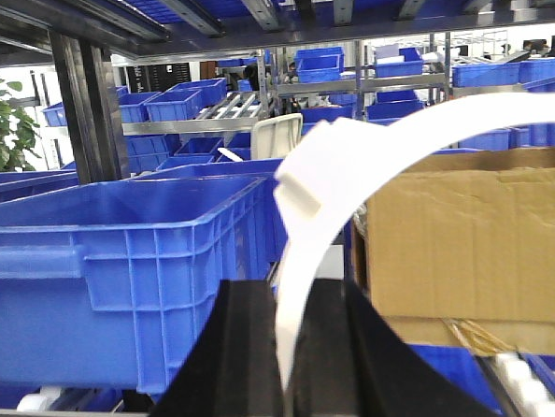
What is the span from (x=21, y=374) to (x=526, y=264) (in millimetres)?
510

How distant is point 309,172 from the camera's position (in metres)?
0.113

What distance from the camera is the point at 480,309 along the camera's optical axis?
1.535 feet

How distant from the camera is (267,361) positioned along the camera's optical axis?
85mm

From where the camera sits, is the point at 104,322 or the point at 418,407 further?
the point at 104,322

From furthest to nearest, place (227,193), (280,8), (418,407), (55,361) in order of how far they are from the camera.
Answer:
(280,8) > (227,193) > (55,361) > (418,407)

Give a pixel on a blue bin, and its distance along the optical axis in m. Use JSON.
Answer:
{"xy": [108, 287], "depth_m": 0.418}

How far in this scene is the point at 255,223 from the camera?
68.4 centimetres

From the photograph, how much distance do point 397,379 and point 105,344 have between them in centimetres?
41.4

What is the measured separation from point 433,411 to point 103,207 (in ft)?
2.603

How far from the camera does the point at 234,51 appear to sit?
3.398 feet

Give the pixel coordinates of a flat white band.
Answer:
(361,156)

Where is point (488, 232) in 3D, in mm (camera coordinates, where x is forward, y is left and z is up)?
(455, -209, -24)

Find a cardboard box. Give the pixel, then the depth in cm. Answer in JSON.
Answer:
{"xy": [473, 240], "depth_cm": 46.0}

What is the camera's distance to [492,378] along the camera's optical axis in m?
0.492

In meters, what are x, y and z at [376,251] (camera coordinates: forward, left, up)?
(0.482, -0.104, -0.045)

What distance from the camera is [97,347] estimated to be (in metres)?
0.439

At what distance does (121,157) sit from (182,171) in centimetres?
14.7

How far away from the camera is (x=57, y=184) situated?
3.456 feet

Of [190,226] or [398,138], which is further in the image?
[190,226]
